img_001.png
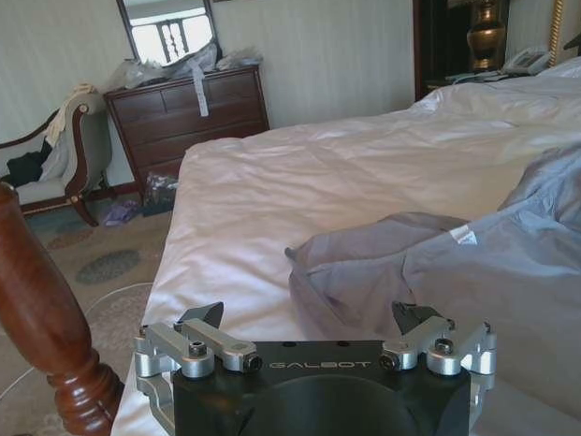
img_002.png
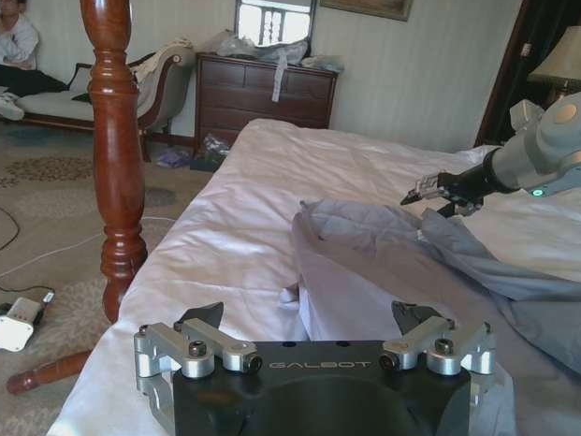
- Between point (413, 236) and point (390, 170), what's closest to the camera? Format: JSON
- {"answer": "point (413, 236)"}
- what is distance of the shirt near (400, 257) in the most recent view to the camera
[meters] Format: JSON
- {"answer_m": 0.63}
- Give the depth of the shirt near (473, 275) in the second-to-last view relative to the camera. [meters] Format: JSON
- {"answer_m": 0.47}
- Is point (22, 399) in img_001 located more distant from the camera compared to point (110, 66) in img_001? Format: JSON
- {"answer": false}
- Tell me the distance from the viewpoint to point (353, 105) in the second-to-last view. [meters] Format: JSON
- {"answer_m": 3.65}
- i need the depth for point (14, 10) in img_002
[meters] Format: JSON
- {"answer_m": 3.15}
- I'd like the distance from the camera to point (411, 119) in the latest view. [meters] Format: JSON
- {"answer_m": 3.71}
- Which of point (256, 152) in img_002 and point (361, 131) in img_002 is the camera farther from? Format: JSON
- {"answer": "point (361, 131) in img_002"}
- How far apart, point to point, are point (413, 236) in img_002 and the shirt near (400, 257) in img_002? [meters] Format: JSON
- {"answer_m": 0.08}
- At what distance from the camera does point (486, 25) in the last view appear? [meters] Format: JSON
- {"answer_m": 3.39}
